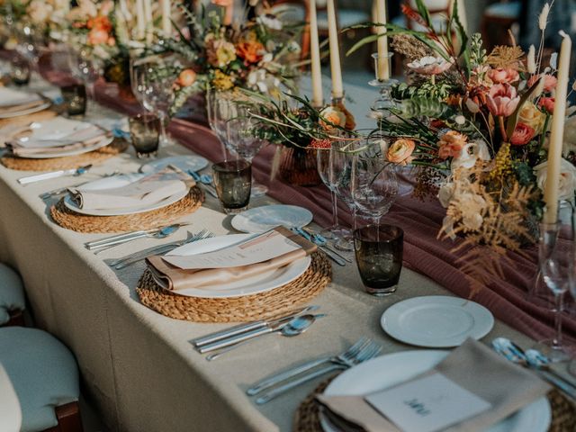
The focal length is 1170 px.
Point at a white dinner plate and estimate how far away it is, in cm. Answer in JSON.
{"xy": [240, 284], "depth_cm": 212.4}
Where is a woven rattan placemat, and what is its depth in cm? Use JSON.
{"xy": [238, 304], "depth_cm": 207.0}
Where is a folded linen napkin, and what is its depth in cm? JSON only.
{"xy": [229, 261], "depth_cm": 217.1}
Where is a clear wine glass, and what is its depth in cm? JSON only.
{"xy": [555, 283], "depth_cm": 187.5}
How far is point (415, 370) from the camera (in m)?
1.826
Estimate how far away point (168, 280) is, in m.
2.105
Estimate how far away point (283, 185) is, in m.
2.715
